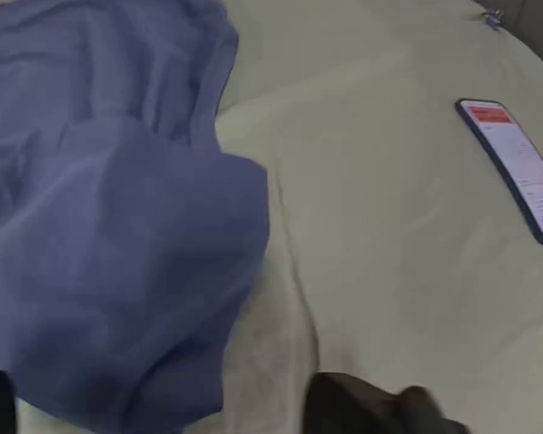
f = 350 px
**How far does the spot at (403, 117) lie from the point of view of this shot? A rough figure will do. Tell me briefly.**
Roughly 28 cm from the viewpoint.

**So how far away from us is the spot at (267, 178) in this picture? A rough figure will do. Tell me briefly.**
Looks like 22 cm.

**Are the camera and the spot at (226, 114) less than 12 cm apart? Write 1 for yes and 0 for no.**
0

**What's the range from the camera to the spot at (420, 134)? A rough figure will do. Answer in a sentence.**
Its depth is about 28 cm.

**What is the true 3D distance from the spot at (201, 112) to the spot at (176, 115)? A rough figure will do. Tell me briefly.**
Roughly 2 cm in a straight line.

**Depth check: which is nearer the camera, the spot at (406, 302) or the spot at (176, 115)? Tell me briefly.**
The spot at (406, 302).

